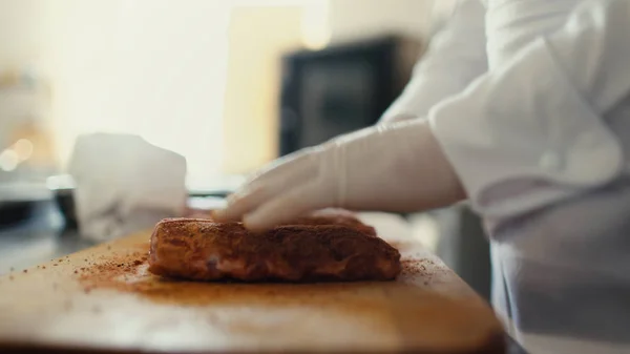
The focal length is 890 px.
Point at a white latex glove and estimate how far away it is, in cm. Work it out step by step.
Location: (350, 177)
Edges: (213, 214), (444, 160)
Size in pixels = sqrt((444 - 213)**2 + (214 - 160)**2) = 237 px
Actual size ~ 19.6 cm
Depth = focal length * actual size / size in pixels = 890 * 19.6 / 237 = 73.6 cm
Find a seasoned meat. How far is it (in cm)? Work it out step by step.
Location: (269, 252)
Edges: (151, 248), (399, 258)
Size in pixels = sqrt((399 - 151)**2 + (258 - 248)**2) = 248 px
Actual size ~ 20.6 cm
Depth = focal length * actual size / size in pixels = 890 * 20.6 / 248 = 73.9 cm
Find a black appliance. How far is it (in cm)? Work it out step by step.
Location: (338, 89)
Edges: (279, 124), (407, 46)
Size in pixels = sqrt((407 - 279)**2 + (124 - 46)**2) = 150 px
Actual size ~ 48.5 cm
Depth = focal length * actual size / size in pixels = 890 * 48.5 / 150 = 287.8 cm
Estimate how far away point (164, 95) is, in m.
3.244
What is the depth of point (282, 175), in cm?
74.4
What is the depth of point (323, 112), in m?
2.931
